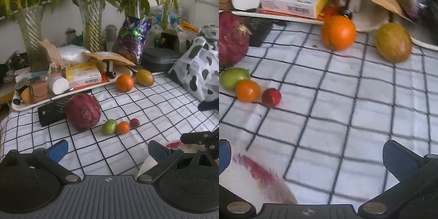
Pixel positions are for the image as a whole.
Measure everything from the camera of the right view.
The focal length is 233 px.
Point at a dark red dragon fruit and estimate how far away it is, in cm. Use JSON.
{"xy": [222, 44], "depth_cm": 27.7}
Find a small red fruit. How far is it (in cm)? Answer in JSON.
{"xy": [271, 97], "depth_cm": 26.0}
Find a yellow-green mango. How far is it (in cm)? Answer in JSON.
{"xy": [392, 42], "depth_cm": 29.8}
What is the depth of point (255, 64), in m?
0.324
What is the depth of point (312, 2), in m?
0.387
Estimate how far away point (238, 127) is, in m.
0.249
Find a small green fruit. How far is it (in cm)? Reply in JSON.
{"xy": [233, 78], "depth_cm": 27.6}
